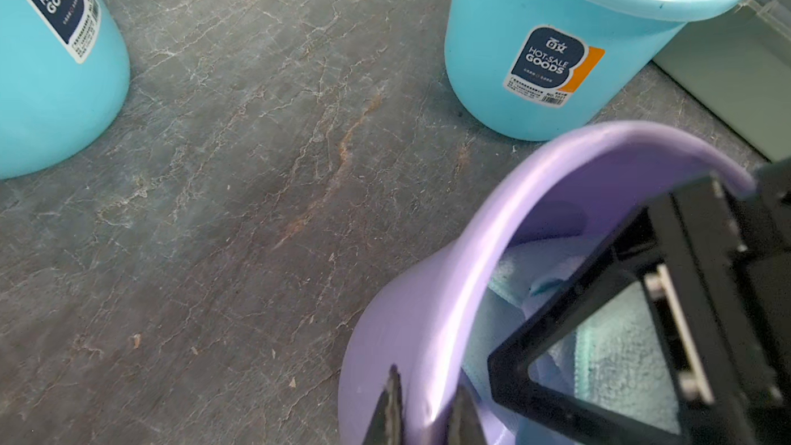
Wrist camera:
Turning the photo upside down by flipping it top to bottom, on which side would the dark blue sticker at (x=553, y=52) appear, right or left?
right
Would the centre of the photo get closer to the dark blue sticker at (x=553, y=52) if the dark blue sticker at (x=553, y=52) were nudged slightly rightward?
no
